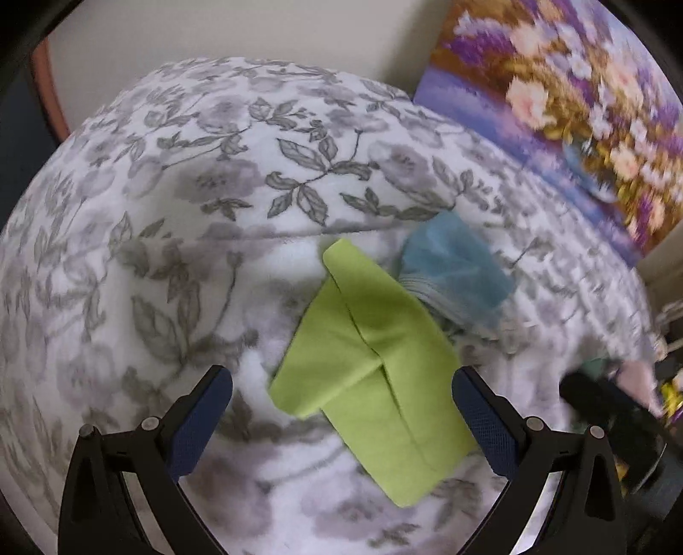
1. For this image, determine the depth of the surface at 204,310. In cm, please. Tell me briefly.
Somewhere near 14.7 cm.
2. Where in the image do you see a lime-green cloth, and how far from the camera (in cm)?
367,376, 14.7 cm
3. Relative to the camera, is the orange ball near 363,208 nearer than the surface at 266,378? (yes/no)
There isn't an orange ball in this view.
4. Find the white blanket. Give the pixel, then the depth in cm.
171,192, 17.2 cm
